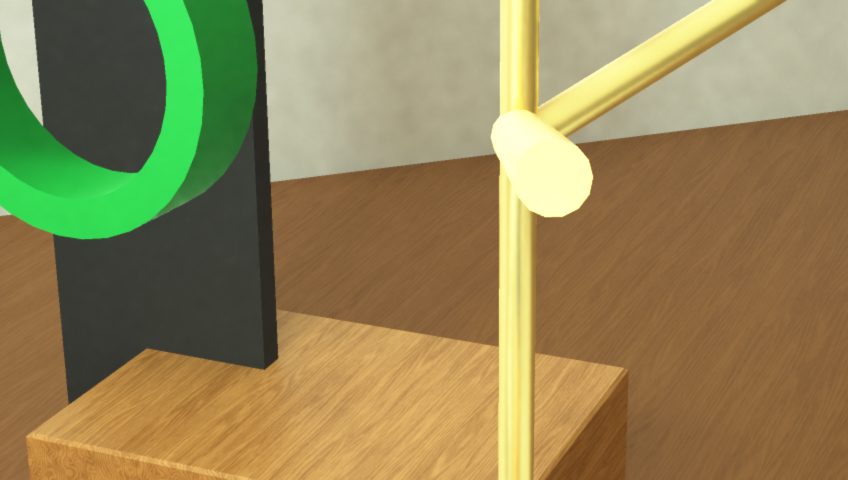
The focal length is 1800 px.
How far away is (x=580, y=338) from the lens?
268.4 centimetres

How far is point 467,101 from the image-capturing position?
11.301 feet

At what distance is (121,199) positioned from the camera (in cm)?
47.2

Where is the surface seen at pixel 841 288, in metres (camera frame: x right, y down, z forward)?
(0.662, 0.077, 2.852)

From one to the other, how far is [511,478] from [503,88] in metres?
0.10

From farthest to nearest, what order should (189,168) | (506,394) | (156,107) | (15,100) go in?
(156,107) → (15,100) → (189,168) → (506,394)

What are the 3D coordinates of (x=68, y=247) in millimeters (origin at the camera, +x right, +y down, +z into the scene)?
(-405, 9, 2050)

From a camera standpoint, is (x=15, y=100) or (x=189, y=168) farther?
(x=15, y=100)

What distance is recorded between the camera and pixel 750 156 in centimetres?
347.1

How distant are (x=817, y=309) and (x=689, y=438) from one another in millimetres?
496

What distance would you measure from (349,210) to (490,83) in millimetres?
429

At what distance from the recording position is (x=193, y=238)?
1.97 meters

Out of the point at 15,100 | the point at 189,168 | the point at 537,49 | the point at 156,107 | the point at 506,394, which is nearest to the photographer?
the point at 537,49

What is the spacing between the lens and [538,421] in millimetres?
1871

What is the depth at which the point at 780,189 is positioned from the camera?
3.29 meters

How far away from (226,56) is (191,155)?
27 mm

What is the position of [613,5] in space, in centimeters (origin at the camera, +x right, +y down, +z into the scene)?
(36.7, -45.4, 348.2)

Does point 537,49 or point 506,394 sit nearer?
point 537,49

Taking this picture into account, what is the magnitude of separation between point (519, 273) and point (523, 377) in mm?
26

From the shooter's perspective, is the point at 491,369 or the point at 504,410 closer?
the point at 504,410

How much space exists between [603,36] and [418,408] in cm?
173.2

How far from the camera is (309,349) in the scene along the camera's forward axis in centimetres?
204.5

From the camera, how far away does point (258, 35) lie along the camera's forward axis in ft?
6.16
